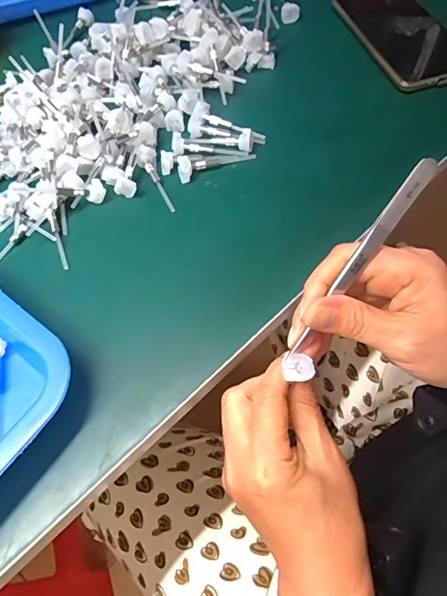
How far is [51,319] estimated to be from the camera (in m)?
0.296

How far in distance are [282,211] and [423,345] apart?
0.159 m

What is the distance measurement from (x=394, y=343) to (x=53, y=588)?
2.429ft

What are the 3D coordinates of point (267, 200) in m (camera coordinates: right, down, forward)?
(0.036, -0.081, 0.344)

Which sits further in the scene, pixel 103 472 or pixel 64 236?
pixel 64 236

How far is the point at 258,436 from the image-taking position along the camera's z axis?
23.3 cm

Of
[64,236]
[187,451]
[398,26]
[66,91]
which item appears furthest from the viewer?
[398,26]

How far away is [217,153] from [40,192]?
15.1cm

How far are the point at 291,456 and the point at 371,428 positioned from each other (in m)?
0.266

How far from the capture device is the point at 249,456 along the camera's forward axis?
234 mm

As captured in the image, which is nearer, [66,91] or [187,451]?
[66,91]

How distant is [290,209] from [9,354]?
9.28 inches

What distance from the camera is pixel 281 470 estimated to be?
22.3 centimetres

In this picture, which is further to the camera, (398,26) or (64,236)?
(398,26)

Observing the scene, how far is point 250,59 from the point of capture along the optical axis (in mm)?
403

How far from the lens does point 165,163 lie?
352 mm

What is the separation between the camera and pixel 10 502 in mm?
240

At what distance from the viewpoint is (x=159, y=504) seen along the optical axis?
1.466 feet

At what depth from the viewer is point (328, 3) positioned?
0.443 metres

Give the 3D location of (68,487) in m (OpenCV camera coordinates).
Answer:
(-0.091, 0.110, 0.243)

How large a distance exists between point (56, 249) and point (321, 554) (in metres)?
0.269

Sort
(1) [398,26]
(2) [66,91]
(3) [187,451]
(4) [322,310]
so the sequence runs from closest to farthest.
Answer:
(4) [322,310]
(2) [66,91]
(3) [187,451]
(1) [398,26]

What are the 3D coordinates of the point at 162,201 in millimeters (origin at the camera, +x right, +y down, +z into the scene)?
(-51, -80, 341)
